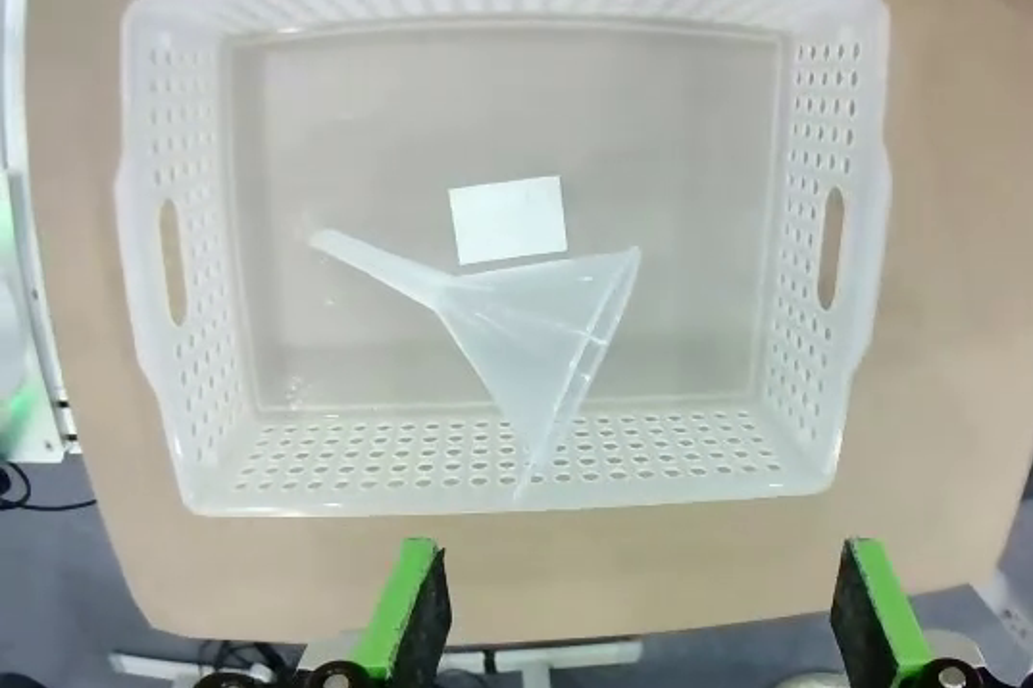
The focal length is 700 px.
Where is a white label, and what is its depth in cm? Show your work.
Pixel: (503, 218)
Edge pixels: (455, 227), (561, 213)
Size in the image = sqrt((561 - 455)^2 + (227 - 213)^2) = 107 px
Real size ≈ 5.0 cm
Depth = focal length * real size / size in the image = 700 * 5.0 / 107 = 32.7 cm
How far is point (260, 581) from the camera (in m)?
0.361
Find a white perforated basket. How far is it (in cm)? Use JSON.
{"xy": [703, 106], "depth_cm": 30.7}
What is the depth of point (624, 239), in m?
0.325
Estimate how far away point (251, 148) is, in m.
0.279
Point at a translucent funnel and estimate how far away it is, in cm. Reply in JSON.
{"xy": [531, 327], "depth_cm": 33.3}
